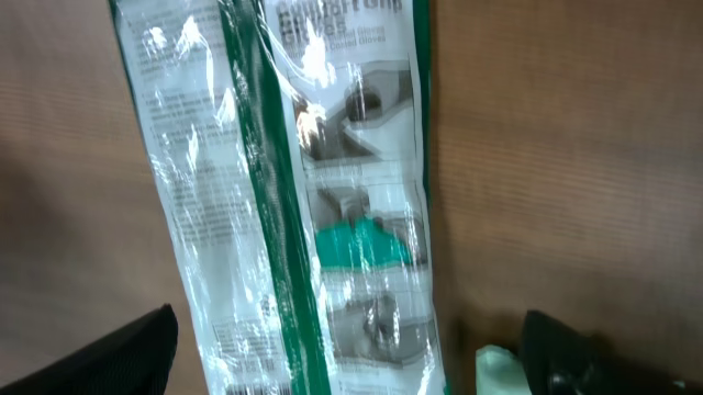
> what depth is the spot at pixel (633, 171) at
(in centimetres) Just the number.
14.9
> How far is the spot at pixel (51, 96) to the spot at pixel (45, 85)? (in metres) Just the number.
0.006
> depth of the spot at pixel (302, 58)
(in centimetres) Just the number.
14.4
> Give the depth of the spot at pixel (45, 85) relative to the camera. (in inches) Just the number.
7.1
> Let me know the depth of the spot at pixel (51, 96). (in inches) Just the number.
7.1
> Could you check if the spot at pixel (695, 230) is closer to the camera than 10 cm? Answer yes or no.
no
